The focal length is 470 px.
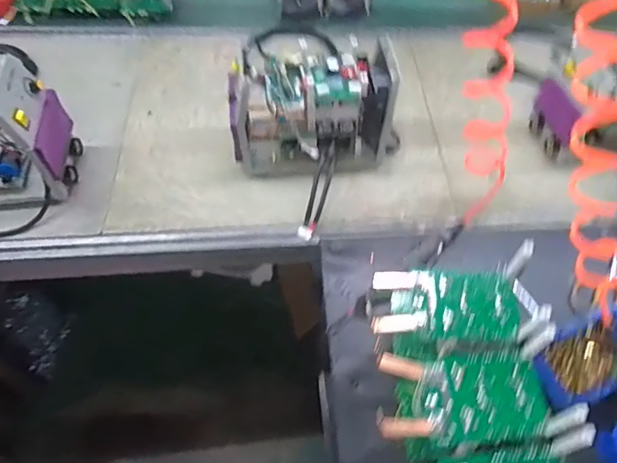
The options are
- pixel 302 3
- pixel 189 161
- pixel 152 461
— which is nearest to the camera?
pixel 189 161

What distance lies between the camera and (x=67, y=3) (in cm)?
124.1

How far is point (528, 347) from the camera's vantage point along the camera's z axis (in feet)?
2.082

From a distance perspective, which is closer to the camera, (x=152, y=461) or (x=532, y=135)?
(x=532, y=135)

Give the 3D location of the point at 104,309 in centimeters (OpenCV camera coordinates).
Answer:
(-61.9, 23.7, 155.3)

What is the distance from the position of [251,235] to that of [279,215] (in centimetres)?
7.6

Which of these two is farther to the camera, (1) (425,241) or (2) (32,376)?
(2) (32,376)

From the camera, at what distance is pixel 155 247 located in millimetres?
924

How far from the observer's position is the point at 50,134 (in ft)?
2.878

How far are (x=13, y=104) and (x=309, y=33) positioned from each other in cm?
67.1

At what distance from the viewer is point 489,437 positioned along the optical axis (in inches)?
23.24

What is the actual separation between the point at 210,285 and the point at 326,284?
0.875 meters

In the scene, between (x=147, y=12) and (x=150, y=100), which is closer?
(x=150, y=100)

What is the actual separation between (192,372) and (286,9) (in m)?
1.174

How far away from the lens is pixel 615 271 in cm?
84.7

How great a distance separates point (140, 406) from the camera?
160.2 centimetres

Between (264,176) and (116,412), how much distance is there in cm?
103.5

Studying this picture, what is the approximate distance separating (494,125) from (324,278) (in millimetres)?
406

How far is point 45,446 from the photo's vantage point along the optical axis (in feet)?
4.907

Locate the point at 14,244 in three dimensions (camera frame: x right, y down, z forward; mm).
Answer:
(-520, 21, 916)

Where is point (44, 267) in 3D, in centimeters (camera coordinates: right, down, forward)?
(-49.1, 6.6, 96.0)

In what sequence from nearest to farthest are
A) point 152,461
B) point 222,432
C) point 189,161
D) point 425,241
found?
point 425,241
point 189,161
point 152,461
point 222,432

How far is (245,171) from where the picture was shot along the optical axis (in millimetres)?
984
